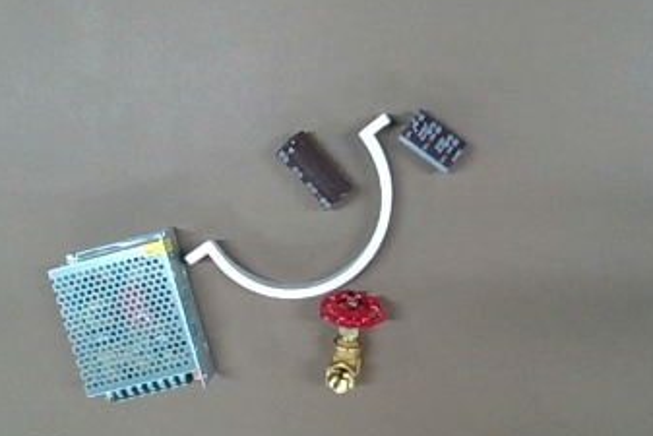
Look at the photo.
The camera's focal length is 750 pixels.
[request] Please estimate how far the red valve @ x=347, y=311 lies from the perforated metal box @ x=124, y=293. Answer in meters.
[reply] 0.177 meters
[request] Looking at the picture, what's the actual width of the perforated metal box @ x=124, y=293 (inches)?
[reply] 4.1 inches
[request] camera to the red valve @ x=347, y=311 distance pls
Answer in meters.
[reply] 0.587 meters
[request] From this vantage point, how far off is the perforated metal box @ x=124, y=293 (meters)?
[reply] 0.595 meters
